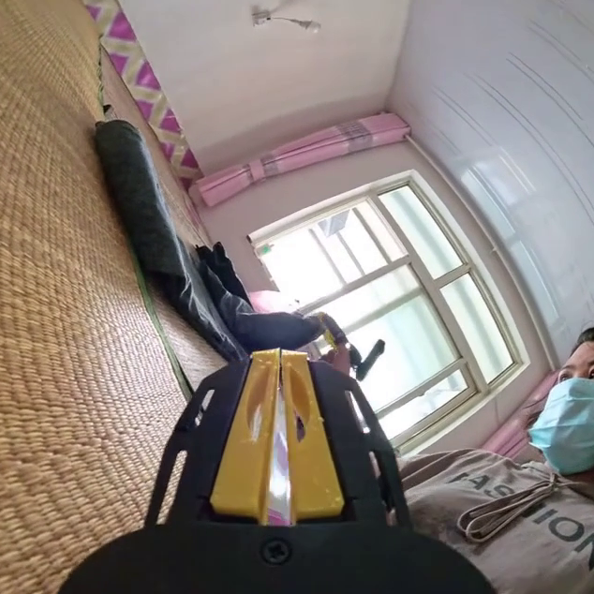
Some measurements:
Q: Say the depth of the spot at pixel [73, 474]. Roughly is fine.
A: Depth: 10 centimetres.
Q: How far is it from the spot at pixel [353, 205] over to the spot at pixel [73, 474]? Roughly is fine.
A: Around 306 centimetres.
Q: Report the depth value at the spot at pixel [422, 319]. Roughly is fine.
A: I'd estimate 247 centimetres.
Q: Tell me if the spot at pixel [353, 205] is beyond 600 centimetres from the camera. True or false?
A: False.
